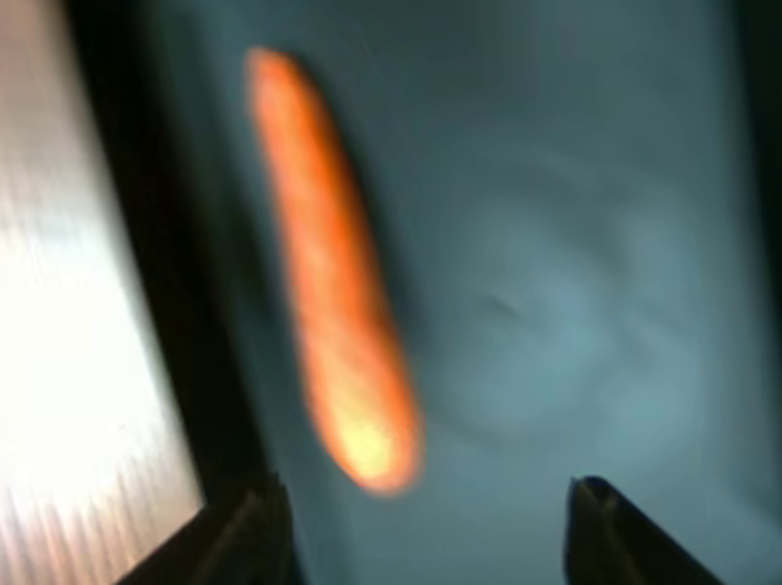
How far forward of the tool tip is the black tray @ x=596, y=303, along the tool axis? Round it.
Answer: 5 in along the approach axis.
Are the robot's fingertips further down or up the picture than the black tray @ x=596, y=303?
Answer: In the picture, the robot's fingertips appear further down.
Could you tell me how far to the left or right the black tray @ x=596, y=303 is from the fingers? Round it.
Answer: Around 2 in right.
